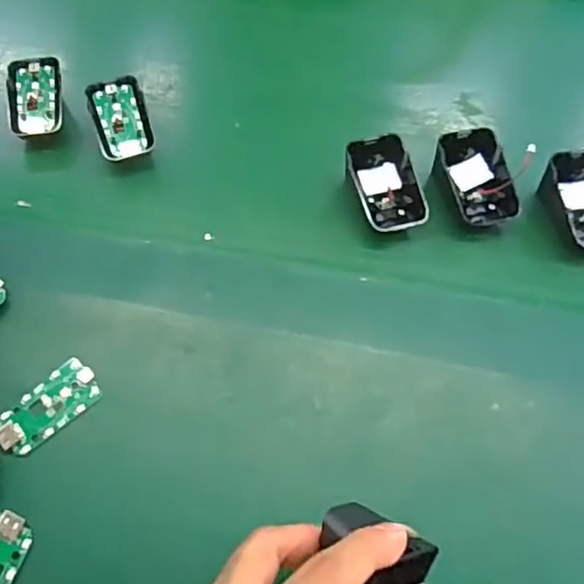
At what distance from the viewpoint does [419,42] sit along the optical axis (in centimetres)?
70.9

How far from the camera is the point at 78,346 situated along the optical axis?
0.38m

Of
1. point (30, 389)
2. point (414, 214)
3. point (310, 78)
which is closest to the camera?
point (30, 389)

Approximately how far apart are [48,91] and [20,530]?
32.3 centimetres

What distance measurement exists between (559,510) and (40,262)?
339 millimetres

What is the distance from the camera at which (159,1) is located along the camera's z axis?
0.71 m

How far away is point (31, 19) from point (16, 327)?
1.899 ft

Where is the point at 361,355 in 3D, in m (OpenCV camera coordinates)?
(0.040, 0.037, 0.395)

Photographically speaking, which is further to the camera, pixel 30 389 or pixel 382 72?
pixel 382 72

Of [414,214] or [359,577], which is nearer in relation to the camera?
[359,577]

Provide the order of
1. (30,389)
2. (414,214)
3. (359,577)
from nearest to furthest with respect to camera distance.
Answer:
1. (359,577)
2. (30,389)
3. (414,214)

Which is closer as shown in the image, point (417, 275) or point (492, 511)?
point (492, 511)

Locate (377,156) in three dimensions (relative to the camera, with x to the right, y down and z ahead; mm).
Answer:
(59, -98, 435)

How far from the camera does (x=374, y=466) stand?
37.5cm

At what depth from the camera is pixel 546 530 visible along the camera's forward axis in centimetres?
36.4

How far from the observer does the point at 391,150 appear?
0.44m

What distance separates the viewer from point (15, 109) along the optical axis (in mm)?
444

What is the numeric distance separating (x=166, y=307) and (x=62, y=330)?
6.8 centimetres

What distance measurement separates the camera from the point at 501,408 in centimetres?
39.2

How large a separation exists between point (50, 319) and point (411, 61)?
21.31 inches

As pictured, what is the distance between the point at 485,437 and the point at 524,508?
0.04 meters

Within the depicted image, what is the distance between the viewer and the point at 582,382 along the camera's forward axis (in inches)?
16.00

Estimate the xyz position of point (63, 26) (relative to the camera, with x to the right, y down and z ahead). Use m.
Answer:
(-0.314, -0.367, 0.756)
